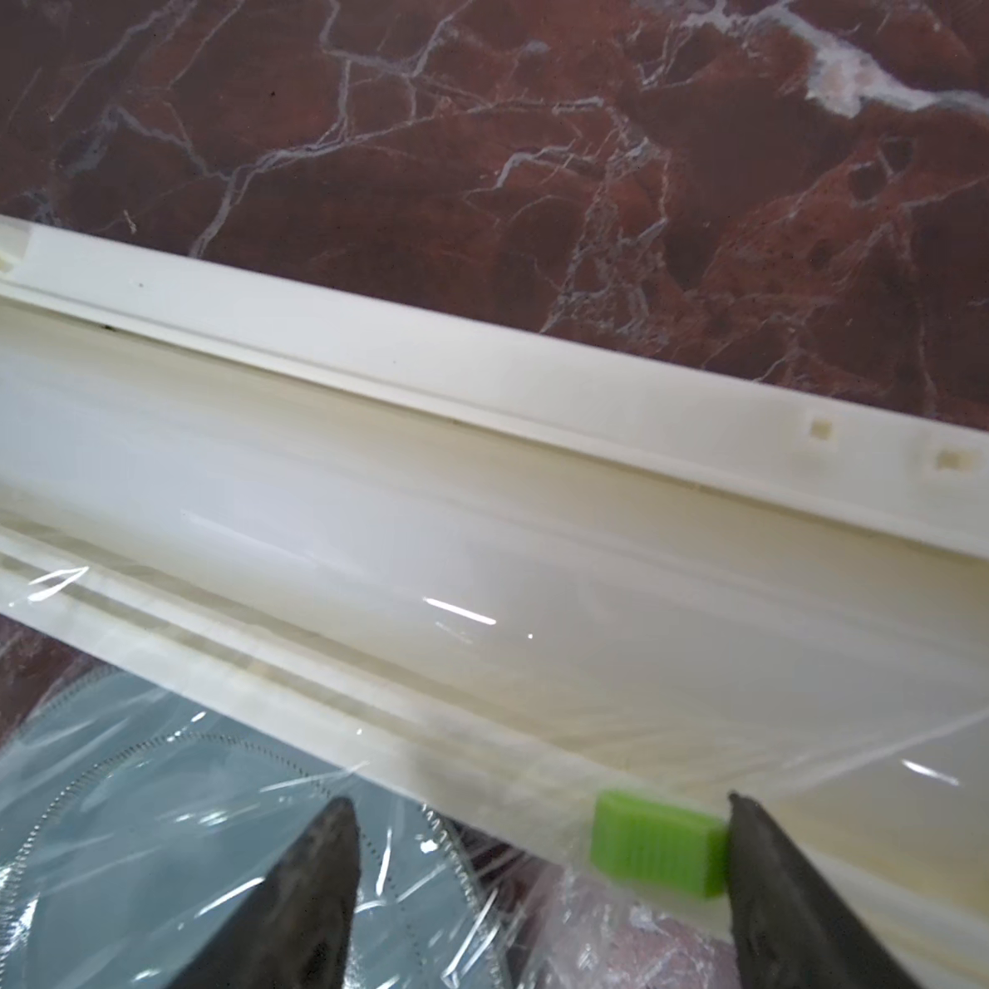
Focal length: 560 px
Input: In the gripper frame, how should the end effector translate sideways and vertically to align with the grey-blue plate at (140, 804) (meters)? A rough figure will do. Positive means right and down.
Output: -0.14, 0.09
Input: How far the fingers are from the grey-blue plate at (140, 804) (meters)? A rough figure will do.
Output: 0.19
